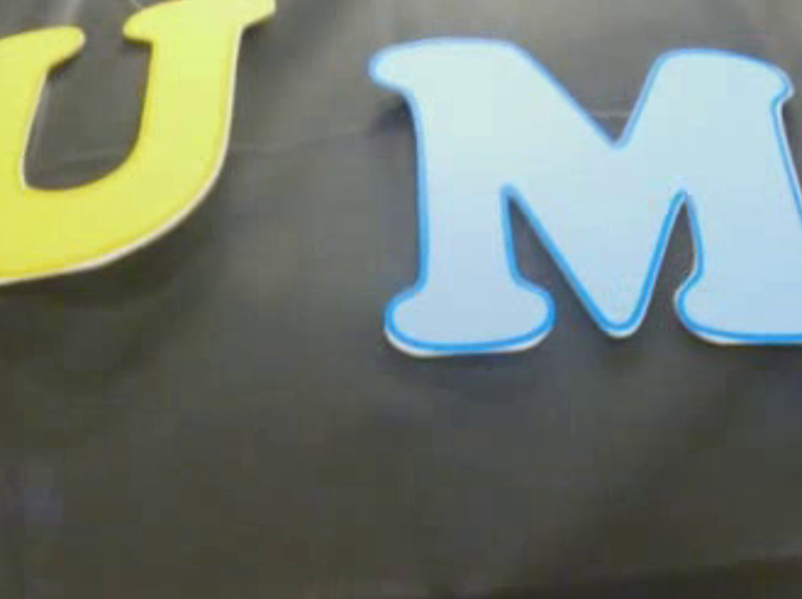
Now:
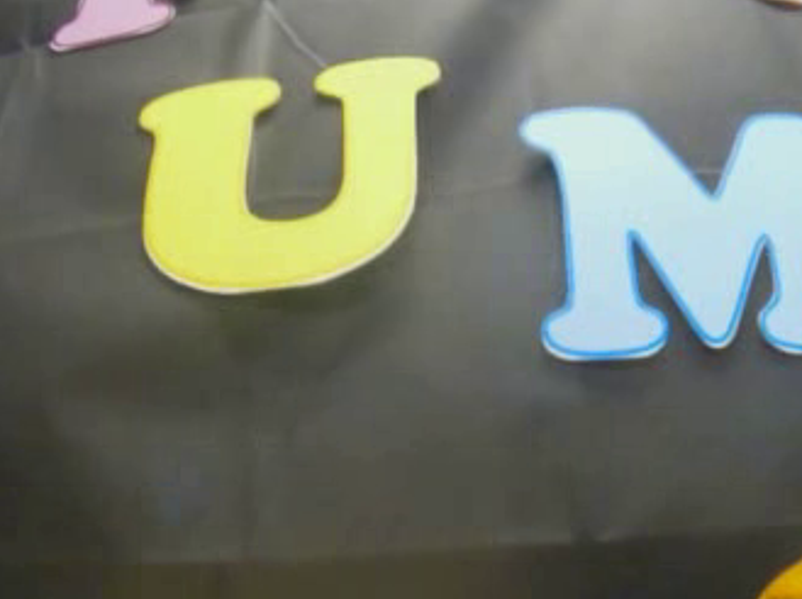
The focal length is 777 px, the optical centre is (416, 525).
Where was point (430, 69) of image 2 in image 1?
[263, 2]
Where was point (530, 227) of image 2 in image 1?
[378, 187]
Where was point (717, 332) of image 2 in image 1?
[620, 315]
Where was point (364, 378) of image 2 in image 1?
[156, 386]
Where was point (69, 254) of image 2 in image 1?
out of view
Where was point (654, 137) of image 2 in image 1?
[542, 74]
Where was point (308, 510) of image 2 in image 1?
[91, 558]
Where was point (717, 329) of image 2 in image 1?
[620, 312]
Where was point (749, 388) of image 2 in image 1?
[661, 389]
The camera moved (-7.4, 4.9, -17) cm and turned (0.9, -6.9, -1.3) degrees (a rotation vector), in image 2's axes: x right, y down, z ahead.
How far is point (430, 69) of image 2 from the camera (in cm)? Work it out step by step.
Match in image 1: (263, 2)
Lens distortion: too large to triangulate
Depth by eye ≈ 75.4 cm
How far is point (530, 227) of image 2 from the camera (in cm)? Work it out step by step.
Match in image 1: (378, 187)
Lens distortion: too large to triangulate
Depth by eye ≈ 73.7 cm
